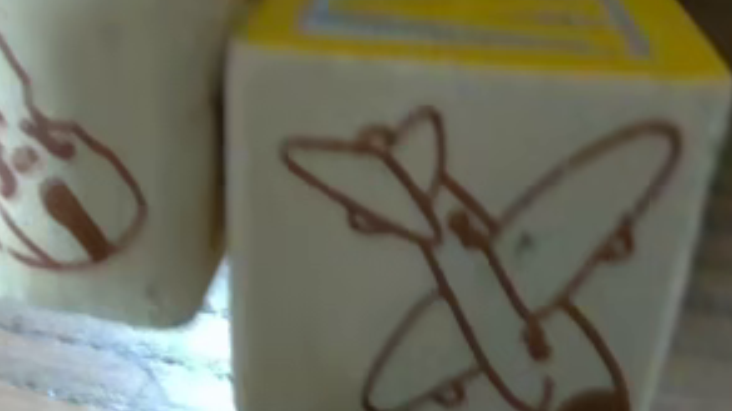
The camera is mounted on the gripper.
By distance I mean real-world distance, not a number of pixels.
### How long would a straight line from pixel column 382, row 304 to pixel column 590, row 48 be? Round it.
About 2cm, straight-line.

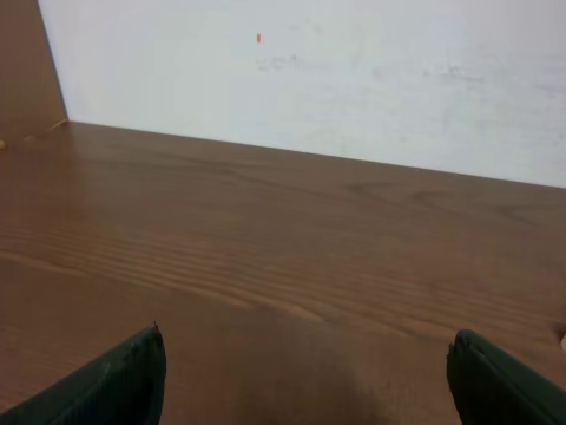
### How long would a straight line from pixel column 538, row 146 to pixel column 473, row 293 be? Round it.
About 30cm, straight-line.

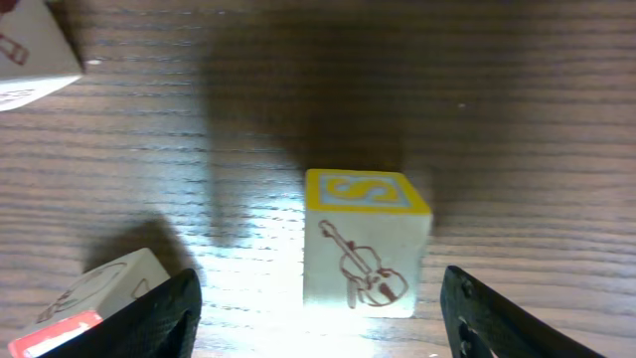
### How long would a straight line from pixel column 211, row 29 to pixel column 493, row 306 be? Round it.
About 10cm, straight-line.

